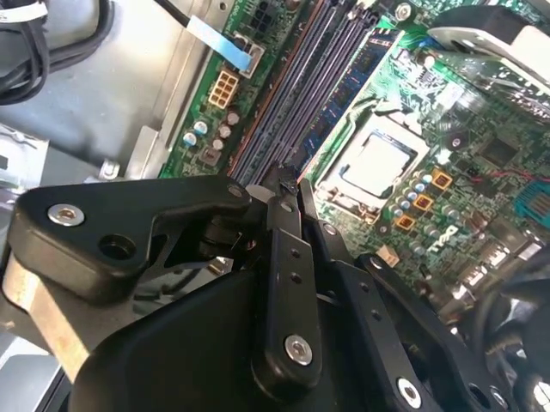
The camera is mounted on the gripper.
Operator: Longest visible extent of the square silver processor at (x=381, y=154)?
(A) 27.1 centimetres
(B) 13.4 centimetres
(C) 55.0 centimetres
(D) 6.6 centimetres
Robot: (D)
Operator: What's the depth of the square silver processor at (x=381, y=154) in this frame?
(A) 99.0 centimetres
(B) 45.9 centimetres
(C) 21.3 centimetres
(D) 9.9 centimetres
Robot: (C)
